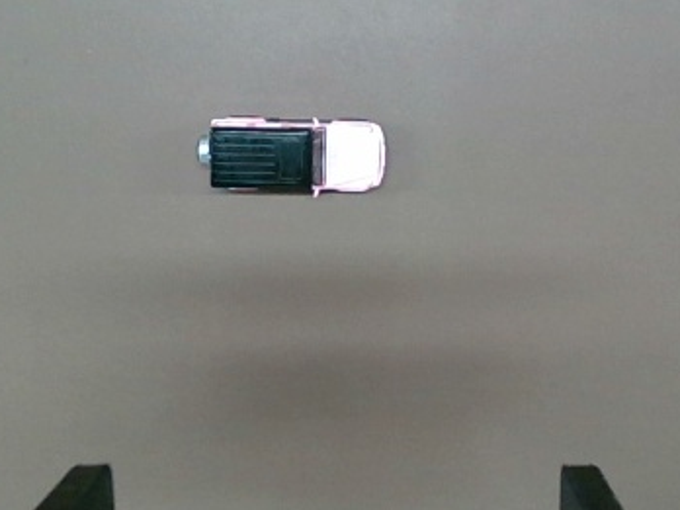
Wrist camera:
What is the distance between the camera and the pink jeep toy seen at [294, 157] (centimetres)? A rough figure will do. 53 centimetres
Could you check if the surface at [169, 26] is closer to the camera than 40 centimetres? no
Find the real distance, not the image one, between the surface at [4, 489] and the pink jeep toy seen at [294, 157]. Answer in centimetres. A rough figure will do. 36 centimetres
